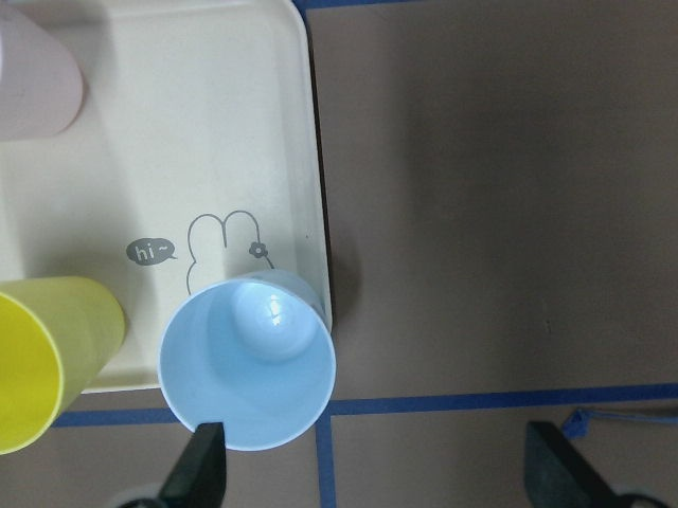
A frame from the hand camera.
The depth of the point at (35, 405) is 25.1 cm.
The point at (143, 18) lies at a distance from the point at (456, 404) of about 28.7 cm.
The camera is separated from the point at (456, 404) by 30.2 cm.
The distance between the lens and the point at (143, 18) is 26.9 cm.
Measured from the camera, the point at (635, 89) is 27.4 cm away.
